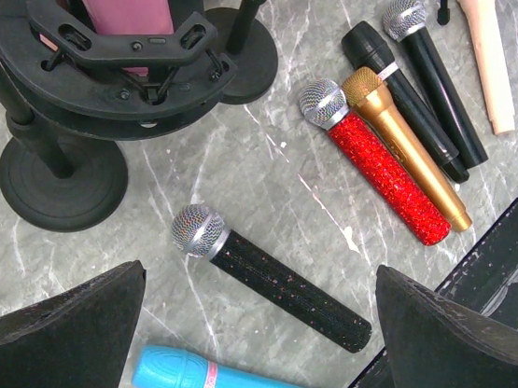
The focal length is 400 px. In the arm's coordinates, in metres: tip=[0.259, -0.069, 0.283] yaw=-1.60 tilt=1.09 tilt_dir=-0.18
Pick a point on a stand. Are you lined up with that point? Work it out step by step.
Stand: at (245, 39)
Going straight down, the gripper lands at: (191, 290)
Offset right in the picture ≈ 0.037 m
Offset up in the picture ≈ 0.258 m
Picture right, in the arm's axes = (cos(yaw), sin(yaw)) = (cos(-1.60), sin(-1.60)) = (-0.029, -1.000)
Picture up, in the arm's axes = (-sin(yaw), cos(yaw)) = (1.000, -0.029)
Move = offset right × picture right + offset up × picture up = 0.037 × (-0.029, -1.000) + 0.258 × (1.000, -0.029) = (0.257, -0.044) m
Goal = tip + move = (0.259, -0.069) + (0.257, -0.044) = (0.516, -0.113) m
Length of the move = √(0.257² + (-0.044)²) = 0.261 m
Lined up (within 0.02 m)? 0.261 ≥ 0.02, so no
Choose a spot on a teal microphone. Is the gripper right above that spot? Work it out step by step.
Teal microphone: at (175, 375)
Going straight down, the gripper lands at: (191, 290)
Offset right in the picture ≈ -0.014 m
Offset up in the picture ≈ -0.075 m
Picture right, in the arm's axes = (cos(yaw), sin(yaw)) = (cos(-1.60), sin(-1.60)) = (-0.029, -1.000)
Picture up, in the arm's axes = (-sin(yaw), cos(yaw)) = (1.000, -0.029)
Move = offset right × picture right + offset up × picture up = -0.014 × (-0.029, -1.000) + (-0.075) × (1.000, -0.029) = (-0.075, 0.016) m
Goal = tip + move = (0.259, -0.069) + (-0.075, 0.016) = (0.184, -0.053) m
Length of the move = √((-0.075)² + 0.016²) = 0.077 m
Lined up (within 0.02 m)? 0.077 ≥ 0.02, so no
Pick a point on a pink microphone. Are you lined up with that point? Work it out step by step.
Pink microphone: at (132, 18)
Going straight down, the gripper lands at: (191, 290)
Offset right in the picture ≈ -0.052 m
Offset up in the picture ≈ 0.094 m
Picture right, in the arm's axes = (cos(yaw), sin(yaw)) = (cos(-1.60), sin(-1.60)) = (-0.029, -1.000)
Picture up, in the arm's axes = (-sin(yaw), cos(yaw)) = (1.000, -0.029)
Move = offset right × picture right + offset up × picture up = -0.052 × (-0.029, -1.000) + 0.094 × (1.000, -0.029) = (0.096, 0.049) m
Goal = tip + move = (0.259, -0.069) + (0.096, 0.049) = (0.355, -0.020) m
Length of the move = √(0.096² + 0.049²) = 0.108 m
Lined up (within 0.02 m)? 0.108 ≥ 0.02, so no
